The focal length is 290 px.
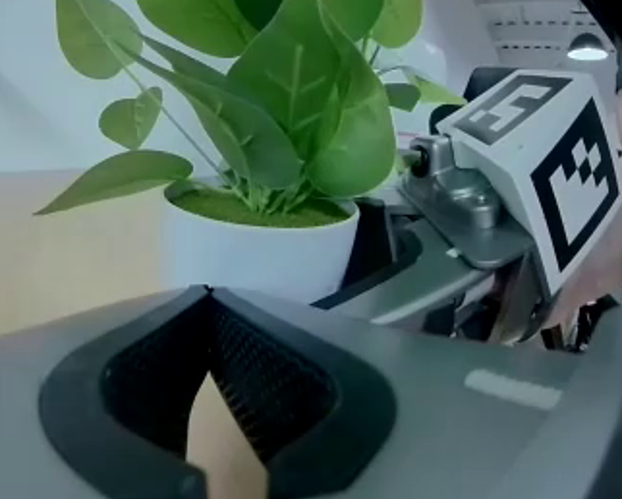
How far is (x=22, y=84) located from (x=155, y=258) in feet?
1.86

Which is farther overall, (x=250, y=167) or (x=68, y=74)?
(x=68, y=74)

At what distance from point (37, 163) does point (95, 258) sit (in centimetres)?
47.9

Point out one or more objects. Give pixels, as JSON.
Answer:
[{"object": "small white pot", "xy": [261, 246]}]

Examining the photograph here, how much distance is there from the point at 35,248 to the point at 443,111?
1.07 m

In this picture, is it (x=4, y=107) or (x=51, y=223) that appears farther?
(x=4, y=107)

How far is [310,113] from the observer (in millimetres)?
126

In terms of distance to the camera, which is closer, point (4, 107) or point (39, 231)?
point (39, 231)

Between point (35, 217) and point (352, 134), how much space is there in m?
0.42

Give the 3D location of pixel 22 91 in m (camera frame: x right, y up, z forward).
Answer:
(-0.614, 0.309, 0.357)

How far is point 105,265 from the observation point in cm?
25.0

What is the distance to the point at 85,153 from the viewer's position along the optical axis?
1.761ft

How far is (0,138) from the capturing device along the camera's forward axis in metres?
0.36

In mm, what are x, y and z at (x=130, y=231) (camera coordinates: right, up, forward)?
(-227, 12, 330)

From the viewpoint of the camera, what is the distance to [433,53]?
111.3 centimetres

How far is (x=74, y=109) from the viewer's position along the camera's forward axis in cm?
46.9

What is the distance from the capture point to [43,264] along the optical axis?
21.7 centimetres

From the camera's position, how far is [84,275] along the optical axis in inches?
8.96
